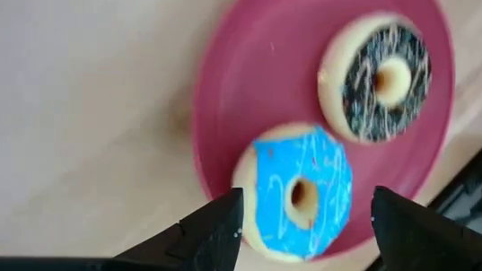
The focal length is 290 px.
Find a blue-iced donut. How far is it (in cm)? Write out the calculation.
Position in the image: (293, 201)
Opposite edges: (292, 124), (292, 261)
Size in pixels = 261 − 124 = 137 px
Actual size ≈ 8.0 cm
Distance = focal length × actual size ÷ size in pixels = 290 × 8.0 ÷ 137 = 16.9 cm
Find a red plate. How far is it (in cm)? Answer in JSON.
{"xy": [242, 91], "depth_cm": 17.1}
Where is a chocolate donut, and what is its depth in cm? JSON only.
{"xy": [376, 77], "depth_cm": 18.1}
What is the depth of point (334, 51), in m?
0.175
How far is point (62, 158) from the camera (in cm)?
14.8
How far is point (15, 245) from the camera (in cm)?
15.0
